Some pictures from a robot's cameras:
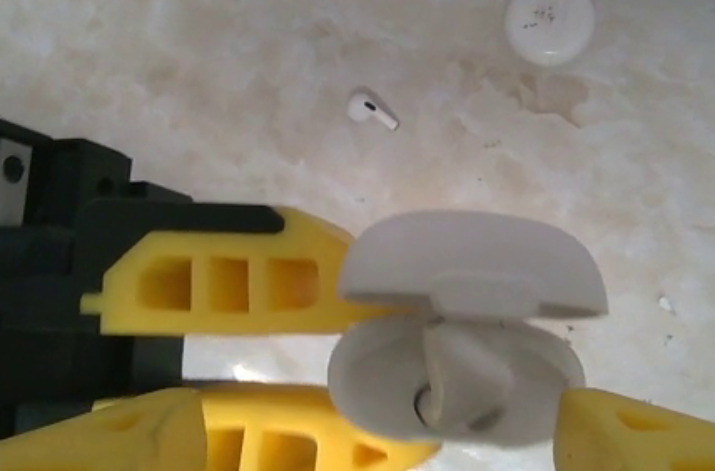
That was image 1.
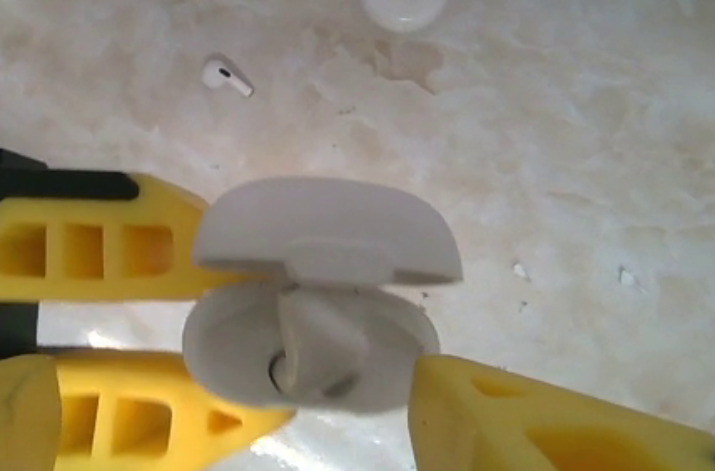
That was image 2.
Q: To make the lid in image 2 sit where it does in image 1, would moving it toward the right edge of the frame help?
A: yes
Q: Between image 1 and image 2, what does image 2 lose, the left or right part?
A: left
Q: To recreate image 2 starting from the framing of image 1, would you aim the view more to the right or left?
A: right
